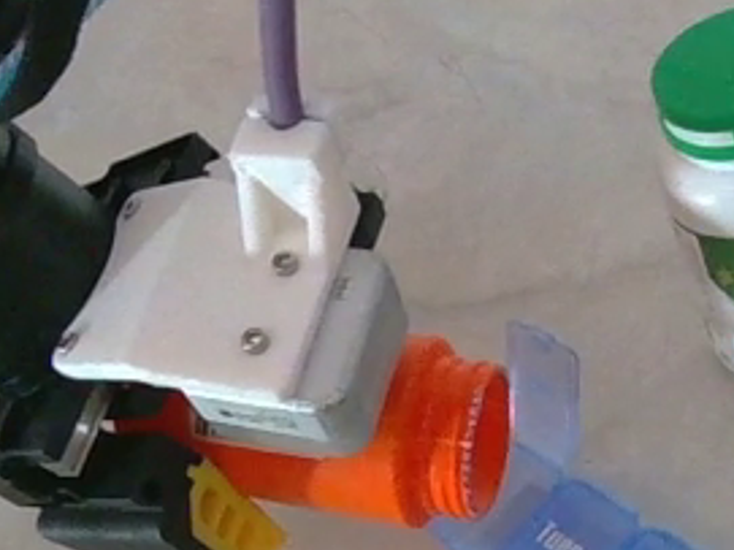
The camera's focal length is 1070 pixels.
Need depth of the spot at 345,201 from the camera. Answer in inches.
9.3 inches
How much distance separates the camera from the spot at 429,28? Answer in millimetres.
540 millimetres
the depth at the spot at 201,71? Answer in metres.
0.618 metres
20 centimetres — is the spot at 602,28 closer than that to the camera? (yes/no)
No
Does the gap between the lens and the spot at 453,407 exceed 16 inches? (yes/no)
No
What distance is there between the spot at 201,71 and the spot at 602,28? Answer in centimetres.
24.1 centimetres
